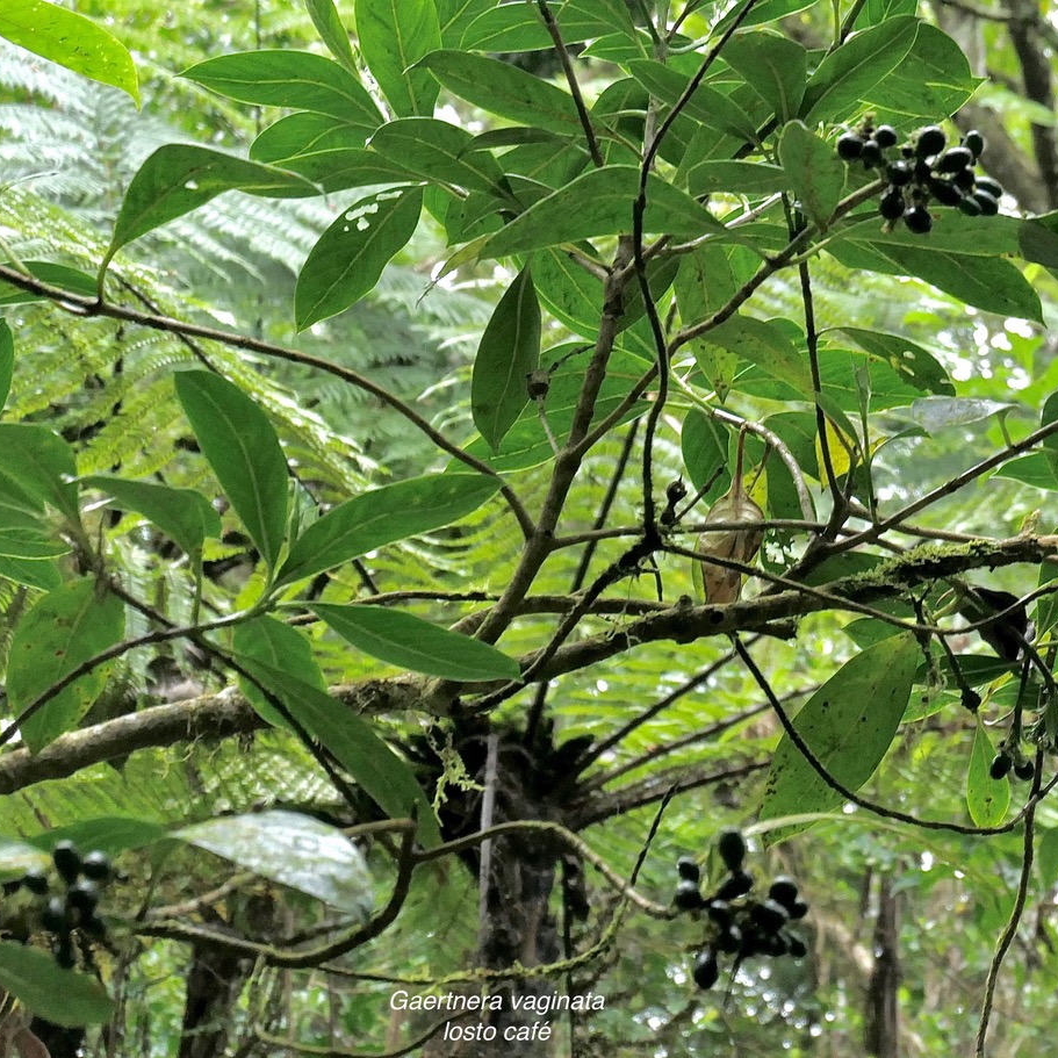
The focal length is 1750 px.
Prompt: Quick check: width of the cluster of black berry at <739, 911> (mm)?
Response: Around 62 mm across.

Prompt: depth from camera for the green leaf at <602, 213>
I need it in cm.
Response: That's 79.5 cm.

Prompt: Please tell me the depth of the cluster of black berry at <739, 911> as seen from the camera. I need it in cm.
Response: Its depth is about 75.6 cm.

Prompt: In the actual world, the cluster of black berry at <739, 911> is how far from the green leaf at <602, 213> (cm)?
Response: ~31.7 cm

